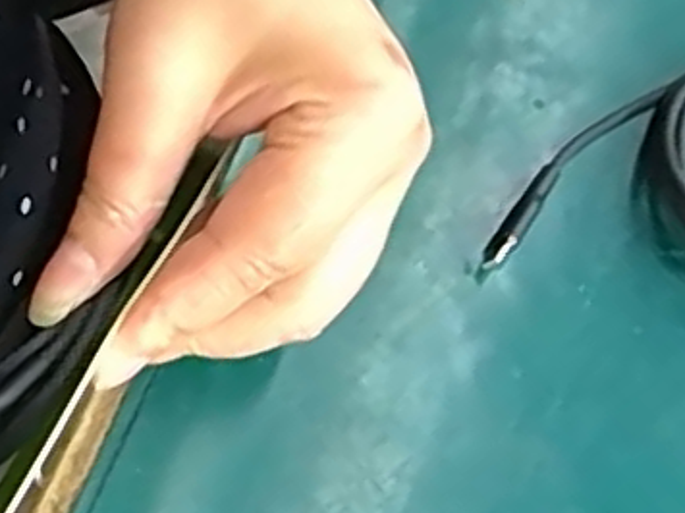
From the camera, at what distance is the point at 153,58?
0.23m

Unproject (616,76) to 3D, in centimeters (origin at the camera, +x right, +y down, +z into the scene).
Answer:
(8.7, -5.8, 37.1)

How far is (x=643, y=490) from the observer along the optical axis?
335 millimetres

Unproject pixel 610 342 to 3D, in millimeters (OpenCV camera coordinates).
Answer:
(80, 27, 346)

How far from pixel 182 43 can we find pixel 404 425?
15.0 cm

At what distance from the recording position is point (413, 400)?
13.09 inches

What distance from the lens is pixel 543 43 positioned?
372 millimetres

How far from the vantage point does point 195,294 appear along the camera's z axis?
22.6 centimetres

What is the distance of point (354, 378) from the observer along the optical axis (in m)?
0.33

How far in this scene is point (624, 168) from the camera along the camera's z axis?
0.36 metres

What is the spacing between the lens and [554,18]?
1.240 feet

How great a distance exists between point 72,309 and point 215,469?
0.317ft

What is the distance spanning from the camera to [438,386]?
335mm

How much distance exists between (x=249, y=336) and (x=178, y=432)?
91 mm

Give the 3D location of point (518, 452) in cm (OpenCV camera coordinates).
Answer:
(5.1, 5.9, 33.4)
